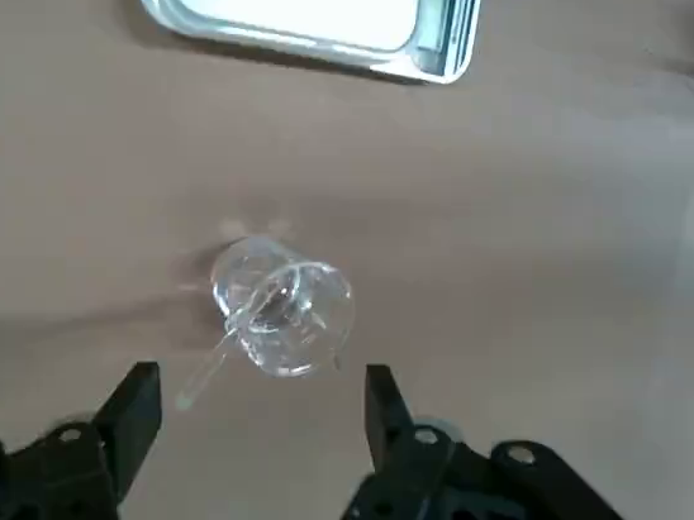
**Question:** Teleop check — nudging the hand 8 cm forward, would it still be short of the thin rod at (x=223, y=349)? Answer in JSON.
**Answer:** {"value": true}

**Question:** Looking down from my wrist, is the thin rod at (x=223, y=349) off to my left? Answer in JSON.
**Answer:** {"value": true}

